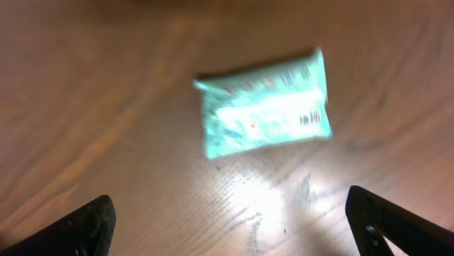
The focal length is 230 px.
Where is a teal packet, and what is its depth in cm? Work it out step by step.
Position in the image: (264, 107)
Edge pixels: (202, 115), (327, 91)
Span in the image = sqrt((327 - 202)**2 + (115 - 91)**2) = 127 px
Actual span ~ 12.8 cm
Distance = focal length * actual span / span in the image = 230 * 12.8 / 127 = 23.2 cm
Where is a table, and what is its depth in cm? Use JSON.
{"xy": [273, 190], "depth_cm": 26.6}
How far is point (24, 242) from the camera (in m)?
0.062
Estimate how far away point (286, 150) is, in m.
0.255
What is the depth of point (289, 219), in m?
0.275
